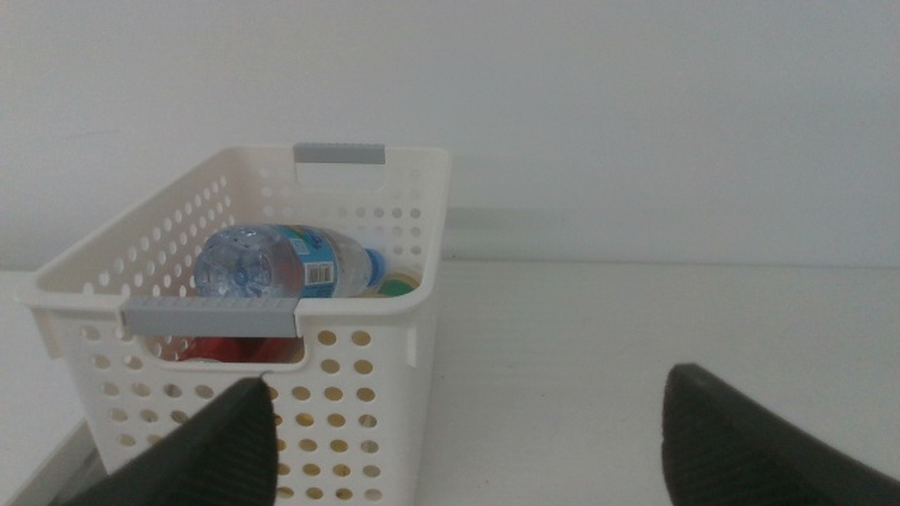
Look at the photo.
[INFO] remaining stroke from the gripper tips to the dustbin @ <359, 354>: 13.4cm.
[INFO] the dustbin @ <359, 354> left/right of gripper: Left.
